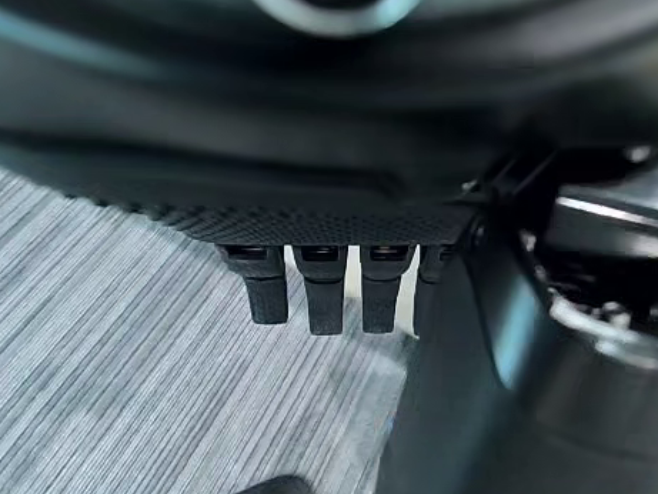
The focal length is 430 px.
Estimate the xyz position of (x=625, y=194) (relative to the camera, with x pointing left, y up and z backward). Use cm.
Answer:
(-4.0, 0.7, -5.5)

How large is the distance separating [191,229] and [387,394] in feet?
1.896

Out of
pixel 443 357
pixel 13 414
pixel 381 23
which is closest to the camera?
pixel 381 23

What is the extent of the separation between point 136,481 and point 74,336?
20.8 cm

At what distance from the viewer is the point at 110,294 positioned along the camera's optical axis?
0.627 metres

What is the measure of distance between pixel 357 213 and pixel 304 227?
0.014 m

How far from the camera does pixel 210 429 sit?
0.574m

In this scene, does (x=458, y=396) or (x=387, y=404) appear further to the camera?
(x=387, y=404)

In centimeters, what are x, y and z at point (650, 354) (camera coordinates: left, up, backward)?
(-3.9, -1.3, -4.8)

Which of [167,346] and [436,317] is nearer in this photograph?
[436,317]

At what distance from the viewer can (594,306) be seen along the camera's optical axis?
0.195 feet

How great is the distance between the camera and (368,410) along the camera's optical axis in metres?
0.602

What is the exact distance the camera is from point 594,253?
0.059m

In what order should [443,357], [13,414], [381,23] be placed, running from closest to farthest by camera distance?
[381,23]
[443,357]
[13,414]

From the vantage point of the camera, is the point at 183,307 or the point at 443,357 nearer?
the point at 443,357

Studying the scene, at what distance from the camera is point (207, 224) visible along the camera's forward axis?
0.282ft

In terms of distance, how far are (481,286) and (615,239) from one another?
0.063 ft

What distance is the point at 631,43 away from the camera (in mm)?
44

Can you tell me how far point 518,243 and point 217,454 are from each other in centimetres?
59.9

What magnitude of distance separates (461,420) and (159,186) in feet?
0.189

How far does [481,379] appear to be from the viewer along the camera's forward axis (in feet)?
0.196

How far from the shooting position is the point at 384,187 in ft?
0.211

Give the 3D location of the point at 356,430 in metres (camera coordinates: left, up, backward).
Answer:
(-0.038, -0.261, -0.591)
